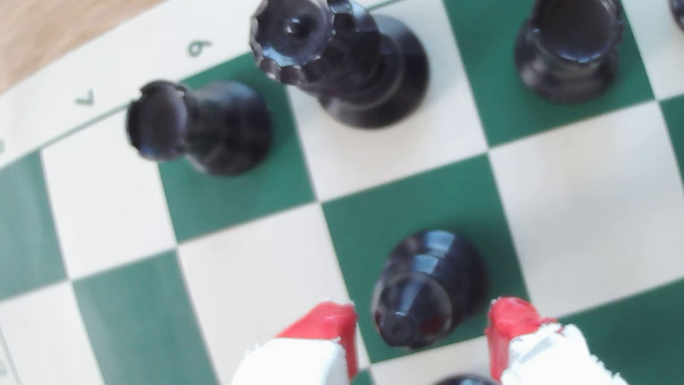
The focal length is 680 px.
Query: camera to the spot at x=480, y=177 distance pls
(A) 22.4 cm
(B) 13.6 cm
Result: B
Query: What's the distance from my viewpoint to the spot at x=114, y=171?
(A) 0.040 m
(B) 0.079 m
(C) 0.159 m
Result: C
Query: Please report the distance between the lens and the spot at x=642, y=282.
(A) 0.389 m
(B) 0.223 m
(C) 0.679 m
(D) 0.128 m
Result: D
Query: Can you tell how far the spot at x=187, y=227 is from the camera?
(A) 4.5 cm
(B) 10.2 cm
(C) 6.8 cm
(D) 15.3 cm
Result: D
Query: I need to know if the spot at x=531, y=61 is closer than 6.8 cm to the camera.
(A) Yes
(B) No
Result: B
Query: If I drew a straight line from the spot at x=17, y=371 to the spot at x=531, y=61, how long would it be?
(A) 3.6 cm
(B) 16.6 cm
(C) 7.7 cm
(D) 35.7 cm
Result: B
